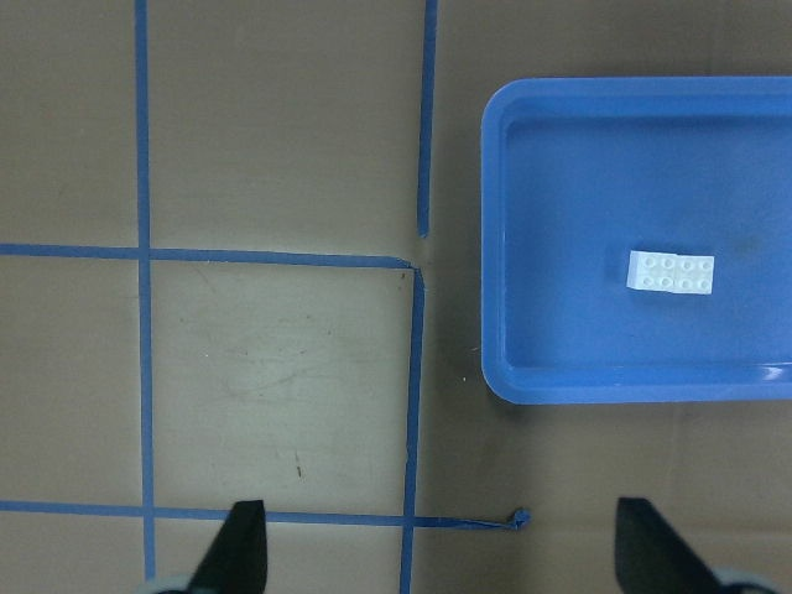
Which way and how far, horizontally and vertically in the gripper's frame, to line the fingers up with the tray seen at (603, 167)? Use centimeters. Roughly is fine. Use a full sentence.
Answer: The gripper should go 16 centimeters to the right and 13 centimeters up.
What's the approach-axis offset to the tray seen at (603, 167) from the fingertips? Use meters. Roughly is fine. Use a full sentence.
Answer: Measured along the approach axis, the fingertips are short of the tray seen at (603, 167) by 0.35 meters.
